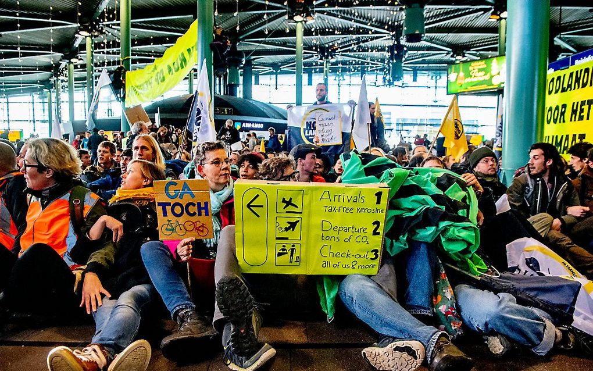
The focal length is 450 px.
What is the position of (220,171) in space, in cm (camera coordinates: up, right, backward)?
(9, -52, -308)

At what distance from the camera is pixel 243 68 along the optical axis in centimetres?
3058

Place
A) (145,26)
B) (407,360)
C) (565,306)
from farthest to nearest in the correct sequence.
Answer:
(145,26) → (565,306) → (407,360)

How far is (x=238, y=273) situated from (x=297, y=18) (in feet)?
52.4

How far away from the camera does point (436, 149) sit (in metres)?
13.3

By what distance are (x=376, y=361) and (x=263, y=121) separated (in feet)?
73.6

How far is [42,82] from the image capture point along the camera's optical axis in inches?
1430

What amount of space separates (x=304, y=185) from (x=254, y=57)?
89.9ft

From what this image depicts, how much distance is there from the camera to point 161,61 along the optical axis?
7.26m

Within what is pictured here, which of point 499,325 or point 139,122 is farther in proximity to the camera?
point 139,122

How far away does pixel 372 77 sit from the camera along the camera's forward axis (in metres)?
33.5

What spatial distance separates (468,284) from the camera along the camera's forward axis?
2736mm

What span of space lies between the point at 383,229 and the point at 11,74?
122 ft

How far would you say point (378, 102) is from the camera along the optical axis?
24.3 ft

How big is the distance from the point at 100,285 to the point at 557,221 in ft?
11.5

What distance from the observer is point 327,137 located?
6738 mm

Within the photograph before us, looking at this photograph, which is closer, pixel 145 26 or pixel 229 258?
pixel 229 258

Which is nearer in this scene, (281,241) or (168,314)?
(281,241)

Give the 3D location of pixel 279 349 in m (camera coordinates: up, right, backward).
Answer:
(-0.92, -0.09, -2.56)

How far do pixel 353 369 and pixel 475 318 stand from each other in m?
0.76

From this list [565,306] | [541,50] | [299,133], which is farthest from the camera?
[299,133]

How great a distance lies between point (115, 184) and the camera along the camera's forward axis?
4648mm

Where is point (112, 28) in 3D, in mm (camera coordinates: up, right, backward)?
(6910, -8085, -19953)
